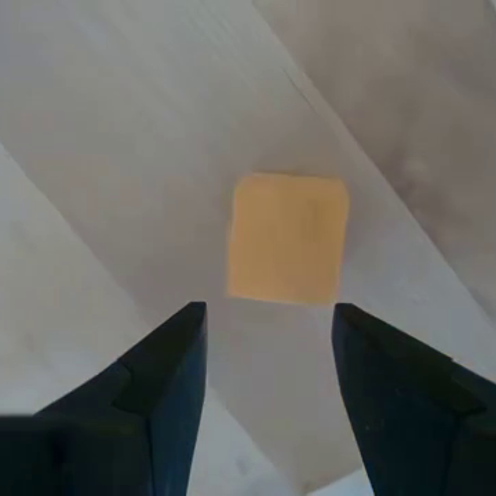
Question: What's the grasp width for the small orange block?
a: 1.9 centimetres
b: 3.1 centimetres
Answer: b

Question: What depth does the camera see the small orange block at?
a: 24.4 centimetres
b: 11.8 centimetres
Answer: b

